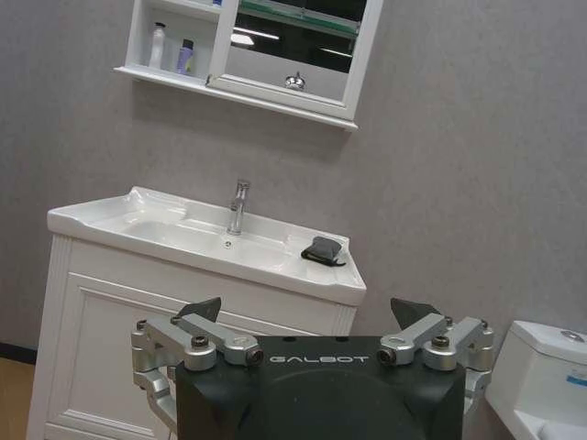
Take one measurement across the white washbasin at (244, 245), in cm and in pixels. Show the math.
Real span ~ 79.6 cm
Edges: (77, 205), (359, 274)
Span in pixels = sqrt((359 - 77)**2 + (274 - 205)**2) = 290 px
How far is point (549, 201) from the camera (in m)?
1.246
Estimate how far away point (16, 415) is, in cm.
128.8
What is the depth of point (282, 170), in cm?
128.6
